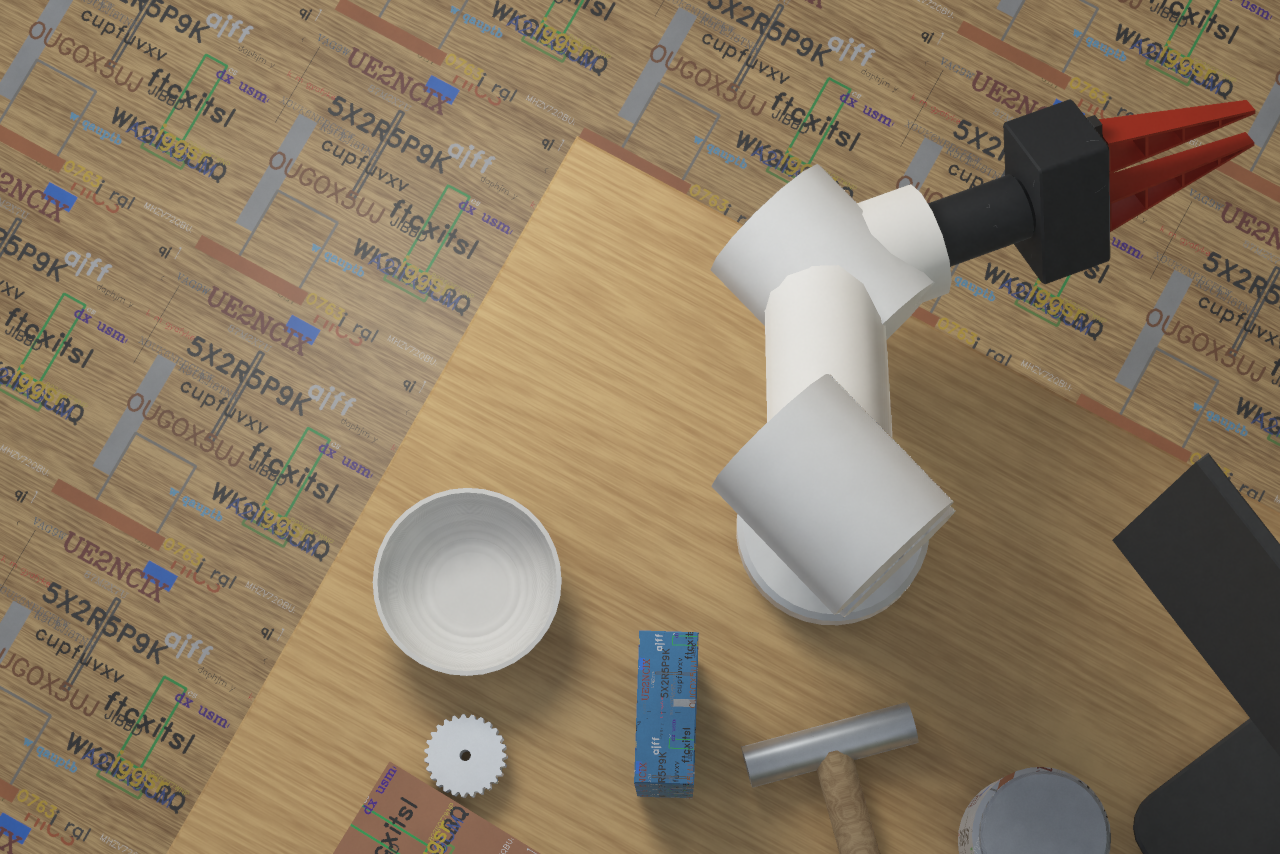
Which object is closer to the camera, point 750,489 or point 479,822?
point 750,489

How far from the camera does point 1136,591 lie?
2.037m

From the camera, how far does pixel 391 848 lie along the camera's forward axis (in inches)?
78.36

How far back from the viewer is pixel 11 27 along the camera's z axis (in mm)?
2782

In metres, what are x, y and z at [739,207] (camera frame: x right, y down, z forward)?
(0.087, -0.192, 2.748)

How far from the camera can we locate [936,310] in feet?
8.961

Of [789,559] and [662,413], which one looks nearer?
[789,559]

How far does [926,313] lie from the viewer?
2731 mm

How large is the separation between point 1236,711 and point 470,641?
49.6 centimetres

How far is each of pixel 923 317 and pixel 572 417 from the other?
73.6cm

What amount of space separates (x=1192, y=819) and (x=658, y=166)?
0.953 metres

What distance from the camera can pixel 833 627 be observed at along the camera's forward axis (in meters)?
2.036

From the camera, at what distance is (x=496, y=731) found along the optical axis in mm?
2008

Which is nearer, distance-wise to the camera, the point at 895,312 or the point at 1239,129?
the point at 895,312

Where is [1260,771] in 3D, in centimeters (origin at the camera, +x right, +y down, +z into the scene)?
(39.6, 22.0, 200.8)

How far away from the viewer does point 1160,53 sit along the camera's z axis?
9.078ft

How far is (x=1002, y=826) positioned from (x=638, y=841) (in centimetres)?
25.3

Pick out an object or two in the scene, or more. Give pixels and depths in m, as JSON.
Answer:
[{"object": "gear", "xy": [453, 749], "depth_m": 2.006}, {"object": "bowl", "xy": [467, 581], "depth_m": 2.039}]
